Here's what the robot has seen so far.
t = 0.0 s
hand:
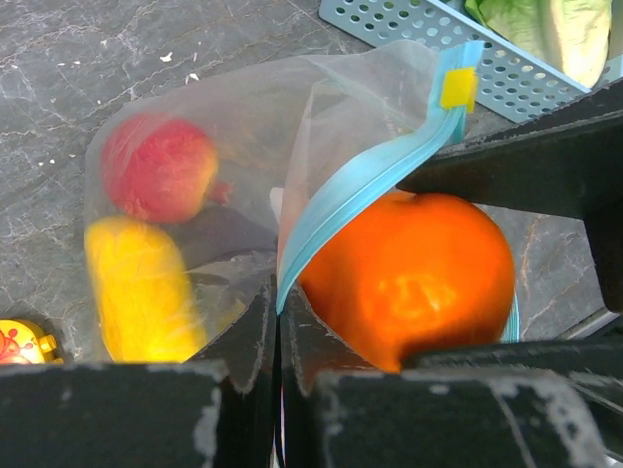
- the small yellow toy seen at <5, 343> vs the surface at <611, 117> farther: the small yellow toy seen at <5, 343>
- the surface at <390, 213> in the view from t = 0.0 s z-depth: 13.5 centimetres
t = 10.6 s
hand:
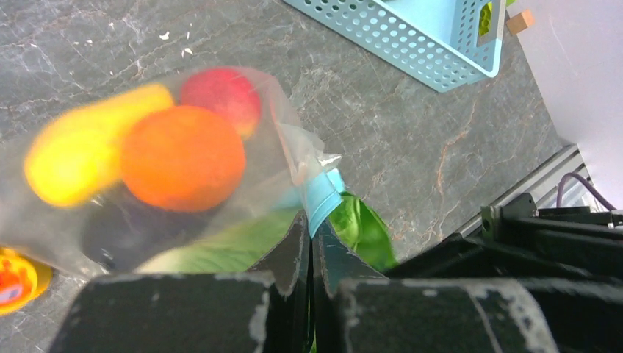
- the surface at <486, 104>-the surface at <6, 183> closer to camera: the surface at <6, 183>
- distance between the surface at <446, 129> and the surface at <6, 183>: 50.0 centimetres
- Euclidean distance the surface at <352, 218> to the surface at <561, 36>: 64.2 centimetres
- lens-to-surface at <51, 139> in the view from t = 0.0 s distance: 29.0 centimetres
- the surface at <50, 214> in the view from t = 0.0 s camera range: 28.3 centimetres
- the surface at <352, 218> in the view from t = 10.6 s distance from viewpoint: 16.7 centimetres
